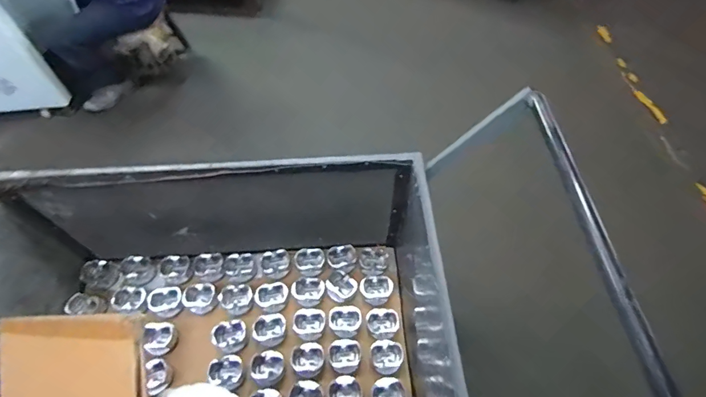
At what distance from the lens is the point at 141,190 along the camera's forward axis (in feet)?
3.551

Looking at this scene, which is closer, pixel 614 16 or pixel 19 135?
pixel 19 135

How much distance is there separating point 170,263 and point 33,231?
38.1 cm

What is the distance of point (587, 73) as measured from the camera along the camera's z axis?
96.24 inches

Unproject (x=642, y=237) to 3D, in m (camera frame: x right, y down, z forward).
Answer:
(1.513, 0.201, 2.080)

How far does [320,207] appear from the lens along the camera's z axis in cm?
127.0

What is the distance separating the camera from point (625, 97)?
2.301m

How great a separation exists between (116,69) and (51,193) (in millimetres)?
1255

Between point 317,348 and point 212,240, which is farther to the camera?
point 212,240

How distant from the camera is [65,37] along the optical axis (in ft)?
6.162

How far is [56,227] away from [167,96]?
117.1cm

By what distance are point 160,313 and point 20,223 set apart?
451mm

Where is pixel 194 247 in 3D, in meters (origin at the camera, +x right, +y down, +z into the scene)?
(-0.533, 0.166, 1.338)

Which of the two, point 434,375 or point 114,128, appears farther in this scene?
point 114,128

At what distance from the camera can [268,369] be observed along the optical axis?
1164mm

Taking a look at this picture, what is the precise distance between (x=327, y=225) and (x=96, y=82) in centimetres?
159.4

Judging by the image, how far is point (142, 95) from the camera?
84.10 inches

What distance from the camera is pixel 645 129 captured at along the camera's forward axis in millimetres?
2141

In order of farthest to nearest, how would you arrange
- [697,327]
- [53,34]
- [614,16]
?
1. [614,16]
2. [53,34]
3. [697,327]

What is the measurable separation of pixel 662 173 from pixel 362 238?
169.5 centimetres

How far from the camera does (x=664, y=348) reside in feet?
5.677

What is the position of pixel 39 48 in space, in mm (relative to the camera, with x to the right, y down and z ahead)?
(-1471, -704, 1869)

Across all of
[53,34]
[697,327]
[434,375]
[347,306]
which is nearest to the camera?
[434,375]
